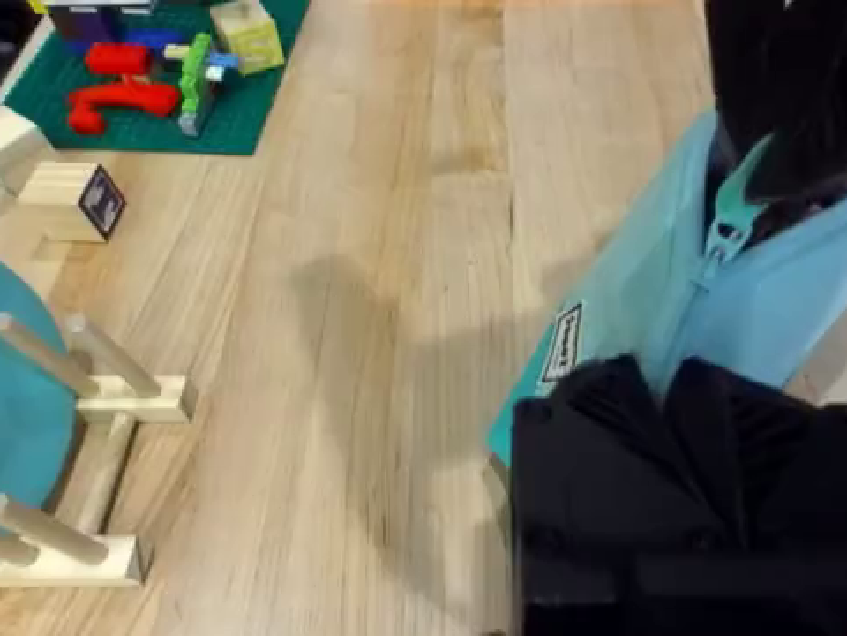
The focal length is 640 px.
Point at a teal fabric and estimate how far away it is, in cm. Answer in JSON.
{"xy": [747, 318], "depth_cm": 20.5}
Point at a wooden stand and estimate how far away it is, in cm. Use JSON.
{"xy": [57, 562], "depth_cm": 23.2}
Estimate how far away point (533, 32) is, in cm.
43.6
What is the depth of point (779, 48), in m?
0.154
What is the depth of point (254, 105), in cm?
38.8
